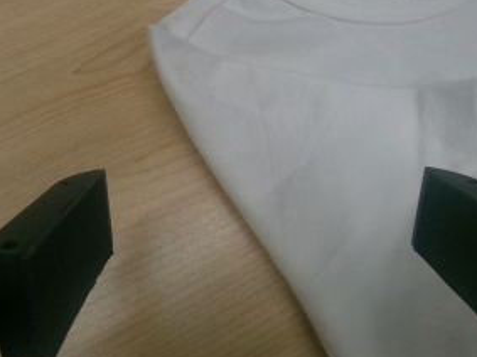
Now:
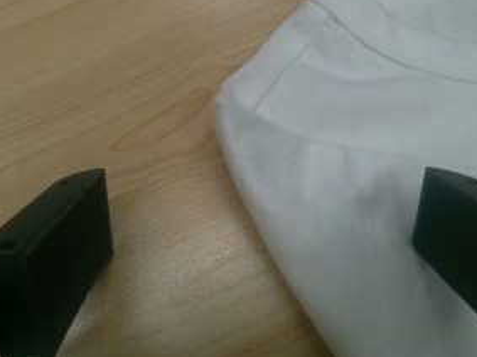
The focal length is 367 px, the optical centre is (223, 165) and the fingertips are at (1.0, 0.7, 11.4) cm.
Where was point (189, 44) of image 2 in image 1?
out of view
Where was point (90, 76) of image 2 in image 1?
[57, 18]
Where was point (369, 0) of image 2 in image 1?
out of view
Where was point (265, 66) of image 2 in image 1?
[195, 9]
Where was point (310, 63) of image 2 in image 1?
[230, 7]
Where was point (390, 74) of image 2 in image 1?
[291, 16]
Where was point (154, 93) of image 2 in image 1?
[108, 31]
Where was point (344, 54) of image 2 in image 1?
[257, 0]
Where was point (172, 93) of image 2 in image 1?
[123, 31]
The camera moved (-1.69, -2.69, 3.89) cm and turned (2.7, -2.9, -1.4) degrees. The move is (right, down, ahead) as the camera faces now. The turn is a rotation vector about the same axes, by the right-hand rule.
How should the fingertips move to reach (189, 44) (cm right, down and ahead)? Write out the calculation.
Match in image 1: out of view, so can't triangulate
Estimated depth ≈ 13.0 cm
Right of the camera = (x - centre x) · depth / focal length = (189 - 223) · 13.0 / 367 = -1.2 cm
Down from the camera = (y - centre y) · depth / focal length = (44 - 165) · 13.0 / 367 = -4.3 cm
Offset = (right, down, depth) - fingertips = (-1.2, -4.3, 13.0) - (1.0, 0.7, 11.4) = (-2.2, -5.0, 1.6) cm
Between the fingers? no
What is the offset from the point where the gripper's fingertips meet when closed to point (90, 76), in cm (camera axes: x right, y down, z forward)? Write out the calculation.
Match in image 1: (57, 18)
Lens distortion: small
With the camera's turn undone = (57, 18) rotated by (-2.7, 2.9, 1.4) degrees = (85, 37)
Shift in y = 37 - 76 = -39 px
Pixels from centre = 37 - 165 = -128 px
Depth = (focal length · move down - pixels from centre · move ahead) / shift = (367 · (-2.69) - (-128) · 3.89) / (-39) = (-987.23 - (-497.92)) / (-39) = -489.31 / (-39) = 12.5 cm
Right of the camera = (x - centre x) · depth / focal length = (90 - 223) · 12.5 / 367 = -4.5 cm
Down from the camera = (y - centre y) · depth / focal length = (76 - 165) · 12.5 / 367 = -3.0 cm
Offset = (right, down, depth) - fingertips = (-4.5, -3.0, 12.5) - (1.0, 0.7, 11.4) = (-5.5, -3.7, 1.1) cm
Between the fingers? no
